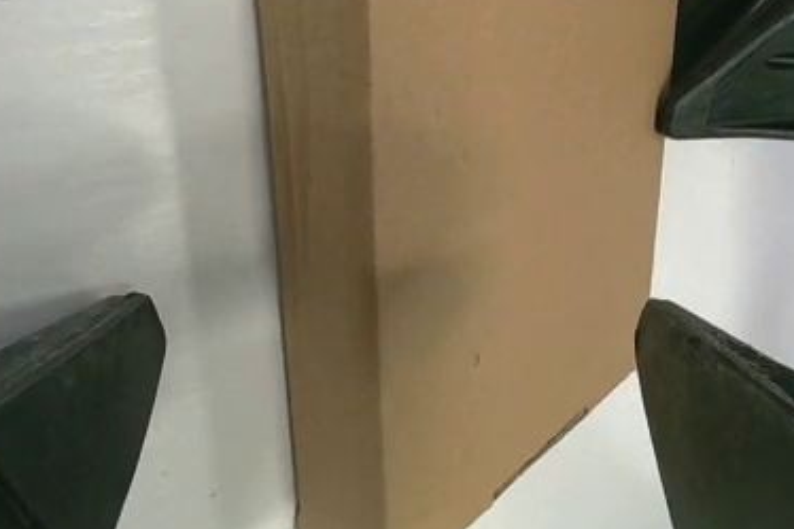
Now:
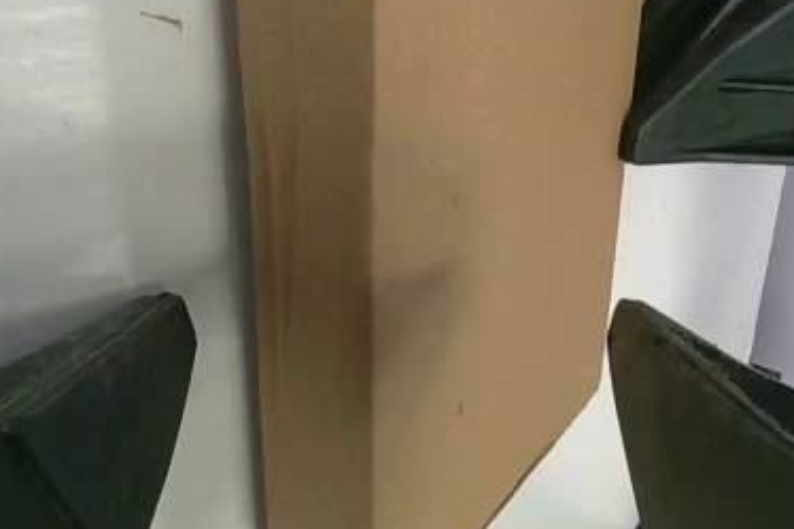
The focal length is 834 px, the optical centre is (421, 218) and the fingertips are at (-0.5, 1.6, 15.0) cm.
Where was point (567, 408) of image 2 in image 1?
[605, 378]
